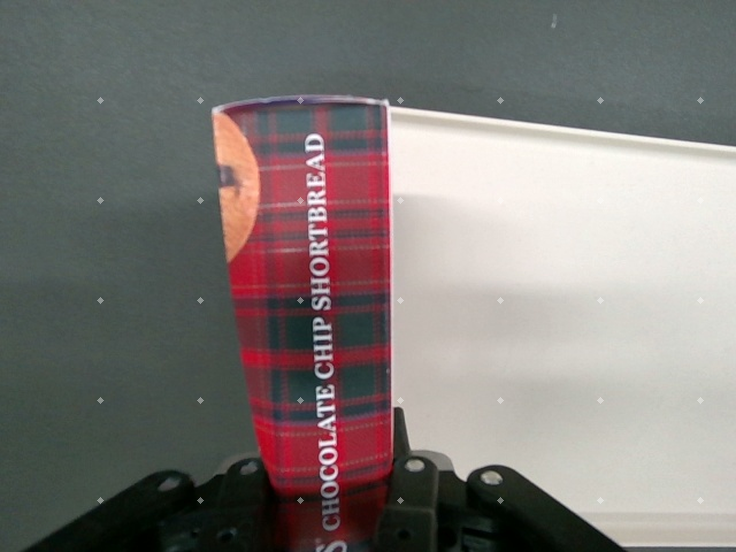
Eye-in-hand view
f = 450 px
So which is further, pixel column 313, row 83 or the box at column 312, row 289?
pixel column 313, row 83
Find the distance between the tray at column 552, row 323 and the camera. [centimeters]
28.6cm
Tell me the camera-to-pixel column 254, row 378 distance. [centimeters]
10.3cm
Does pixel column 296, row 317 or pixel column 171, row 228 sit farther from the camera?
pixel column 171, row 228
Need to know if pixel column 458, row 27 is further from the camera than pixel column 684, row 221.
no
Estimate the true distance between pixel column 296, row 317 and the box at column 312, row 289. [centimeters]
0.7cm
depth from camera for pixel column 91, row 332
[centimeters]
25.4cm
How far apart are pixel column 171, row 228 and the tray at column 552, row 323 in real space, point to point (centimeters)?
23.8cm
